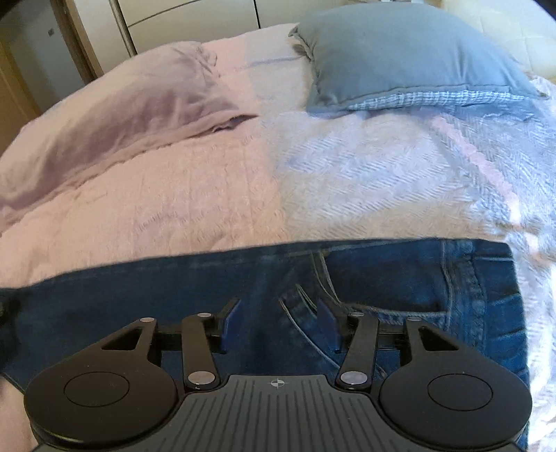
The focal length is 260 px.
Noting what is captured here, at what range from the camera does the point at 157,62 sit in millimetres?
358

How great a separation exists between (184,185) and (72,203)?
220 millimetres

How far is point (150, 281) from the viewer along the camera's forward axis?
8.00 inches

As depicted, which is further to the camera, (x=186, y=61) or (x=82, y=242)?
(x=186, y=61)

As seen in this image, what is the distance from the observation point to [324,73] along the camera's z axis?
32.2cm

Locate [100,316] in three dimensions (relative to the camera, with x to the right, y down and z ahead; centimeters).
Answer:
(-16.2, 6.7, 18.7)

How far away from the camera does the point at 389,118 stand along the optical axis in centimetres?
30.7

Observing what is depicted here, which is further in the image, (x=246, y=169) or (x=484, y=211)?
(x=246, y=169)

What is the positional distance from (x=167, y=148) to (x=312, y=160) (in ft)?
0.699

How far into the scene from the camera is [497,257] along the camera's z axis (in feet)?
0.501

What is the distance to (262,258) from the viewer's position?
208mm

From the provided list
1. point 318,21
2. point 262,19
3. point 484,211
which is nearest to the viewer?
point 484,211

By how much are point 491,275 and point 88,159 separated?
559 mm

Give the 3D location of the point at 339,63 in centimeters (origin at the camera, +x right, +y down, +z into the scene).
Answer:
(8.9, -26.4, 31.0)

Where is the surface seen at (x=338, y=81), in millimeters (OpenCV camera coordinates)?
(84, -227, 311)

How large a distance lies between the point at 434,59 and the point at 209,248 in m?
0.405

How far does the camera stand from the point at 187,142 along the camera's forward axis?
338mm

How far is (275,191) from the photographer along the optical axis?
10.30 inches

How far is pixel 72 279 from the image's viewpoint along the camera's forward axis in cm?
21.1

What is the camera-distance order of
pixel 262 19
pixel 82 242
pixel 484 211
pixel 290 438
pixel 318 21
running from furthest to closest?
pixel 262 19
pixel 318 21
pixel 82 242
pixel 484 211
pixel 290 438

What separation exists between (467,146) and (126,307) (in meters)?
0.429

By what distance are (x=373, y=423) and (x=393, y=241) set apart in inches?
6.81
